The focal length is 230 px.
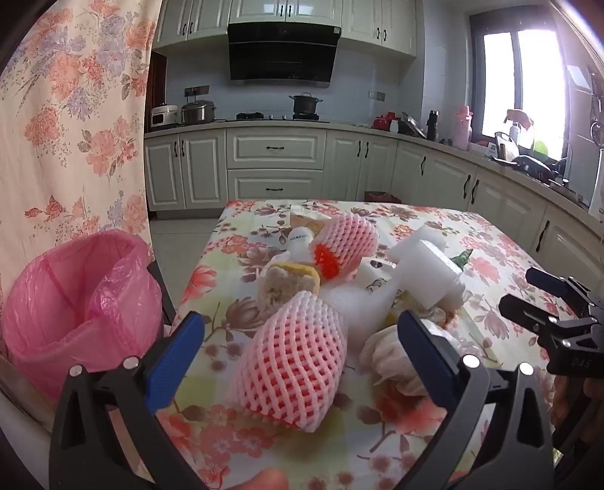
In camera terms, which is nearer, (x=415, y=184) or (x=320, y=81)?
(x=415, y=184)

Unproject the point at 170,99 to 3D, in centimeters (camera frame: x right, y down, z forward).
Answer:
(-129.7, -149.3, 169.8)

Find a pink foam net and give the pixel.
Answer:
(293,362)

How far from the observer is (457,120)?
1315mm

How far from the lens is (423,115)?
1546 millimetres

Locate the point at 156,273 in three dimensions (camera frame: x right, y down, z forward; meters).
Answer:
(-0.506, 0.086, 0.699)

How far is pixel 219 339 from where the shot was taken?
0.743 ft

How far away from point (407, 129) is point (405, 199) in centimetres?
58.5

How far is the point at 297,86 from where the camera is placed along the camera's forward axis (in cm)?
178.0

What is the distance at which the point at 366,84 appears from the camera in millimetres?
1805

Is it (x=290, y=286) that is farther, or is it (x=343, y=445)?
(x=290, y=286)

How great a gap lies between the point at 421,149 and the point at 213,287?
1.57m

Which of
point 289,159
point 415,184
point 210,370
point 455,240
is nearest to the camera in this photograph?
point 210,370

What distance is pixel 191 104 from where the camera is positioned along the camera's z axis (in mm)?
1463

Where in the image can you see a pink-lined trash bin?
(76, 305)

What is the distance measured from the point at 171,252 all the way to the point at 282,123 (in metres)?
1.19

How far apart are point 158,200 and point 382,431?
2111mm

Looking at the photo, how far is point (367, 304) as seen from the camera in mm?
216

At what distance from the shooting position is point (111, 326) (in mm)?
137
